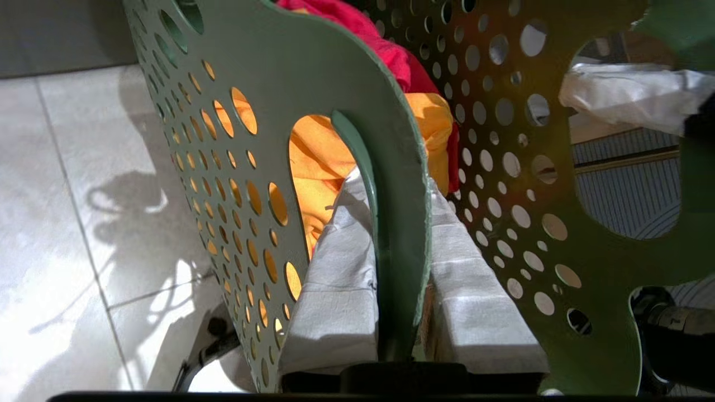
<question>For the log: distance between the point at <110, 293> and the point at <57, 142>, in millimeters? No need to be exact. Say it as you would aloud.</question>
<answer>two hundred fifty-six millimetres</answer>
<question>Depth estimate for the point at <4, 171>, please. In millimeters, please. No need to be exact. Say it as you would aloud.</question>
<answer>five hundred fifty-four millimetres</answer>
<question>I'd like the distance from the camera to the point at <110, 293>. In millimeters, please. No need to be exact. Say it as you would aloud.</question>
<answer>five hundred seventy-nine millimetres</answer>
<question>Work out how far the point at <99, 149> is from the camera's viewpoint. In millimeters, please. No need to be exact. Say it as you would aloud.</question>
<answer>six hundred three millimetres</answer>
